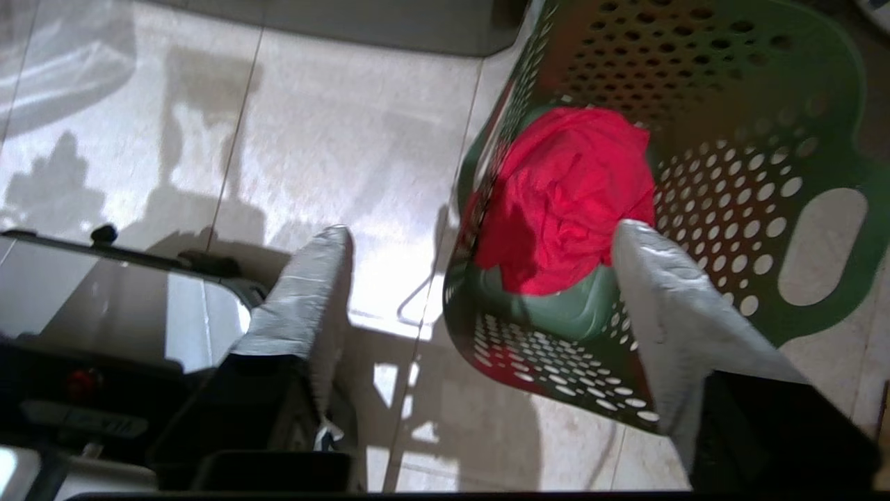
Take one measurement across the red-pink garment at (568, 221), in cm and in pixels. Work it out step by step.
True span: about 27.3 cm
Edges: (547, 293), (602, 109)
Span in the image = sqrt((602 - 547)^2 + (293 - 109)^2) = 192 px
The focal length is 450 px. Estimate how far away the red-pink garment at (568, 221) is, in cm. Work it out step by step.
Distance from the camera = focal length * true span / span in the image = 450 * 27.3 / 192 = 64.0 cm
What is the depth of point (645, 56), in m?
0.494
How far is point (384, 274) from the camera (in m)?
0.690
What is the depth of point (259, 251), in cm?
68.3
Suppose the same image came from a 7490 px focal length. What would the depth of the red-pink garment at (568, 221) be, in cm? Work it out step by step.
Distance from the camera = focal length * true span / span in the image = 7490 * 27.3 / 192 = 1065.0 cm
